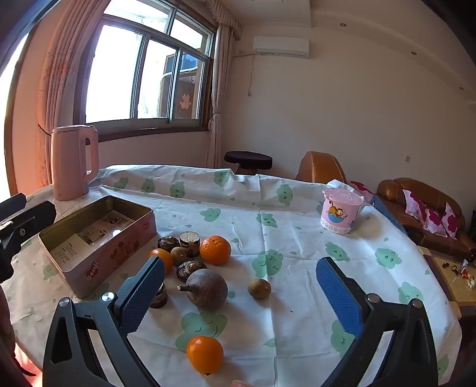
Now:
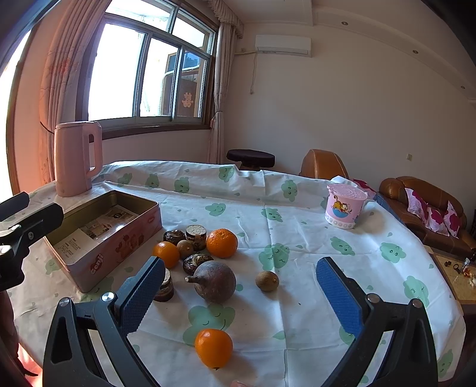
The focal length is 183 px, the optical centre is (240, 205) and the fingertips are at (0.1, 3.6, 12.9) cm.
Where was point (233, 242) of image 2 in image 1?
[226, 249]
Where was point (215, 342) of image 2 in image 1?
[206, 349]
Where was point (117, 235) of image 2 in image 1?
[113, 241]
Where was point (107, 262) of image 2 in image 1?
[103, 269]
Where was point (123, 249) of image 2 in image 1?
[118, 256]
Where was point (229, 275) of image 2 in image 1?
[221, 284]
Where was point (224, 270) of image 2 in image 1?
[216, 279]
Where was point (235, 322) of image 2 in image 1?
[226, 329]
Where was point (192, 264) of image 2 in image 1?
[185, 272]
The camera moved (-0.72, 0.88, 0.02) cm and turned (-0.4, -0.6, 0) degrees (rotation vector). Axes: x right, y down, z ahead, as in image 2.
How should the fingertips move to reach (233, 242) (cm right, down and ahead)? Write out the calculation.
Same point in image 1: (226, 249)
Lens distortion: small
Without the rotation = (226, 249) rotated by (0.4, 0.6, 0) degrees = (228, 248)
Shift in y = 248 − 242 = 6 px, too small to triangulate
Depth by eye ≈ 25.9 cm
Right of the camera ≈ -1.0 cm
Down from the camera ≈ 5.4 cm
Offset = (right, down, depth) − fingertips = (-1.0, 5.4, 25.9) − (0.1, 3.6, 12.9) = (-1.1, 1.8, 13.0) cm
Is that point where the fingertips would close? no
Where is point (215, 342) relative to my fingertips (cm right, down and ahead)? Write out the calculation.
Same point in image 1: (206, 349)
Lens distortion: too large to triangulate
Depth by eye ≈ 11.9 cm
Right of the camera ≈ -2.0 cm
Down from the camera ≈ 11.3 cm
Offset = (right, down, depth) − fingertips = (-2.0, 11.3, 11.9) − (0.1, 3.6, 12.9) = (-2.1, 7.7, -1.0) cm
Is that point where the fingertips would close? no
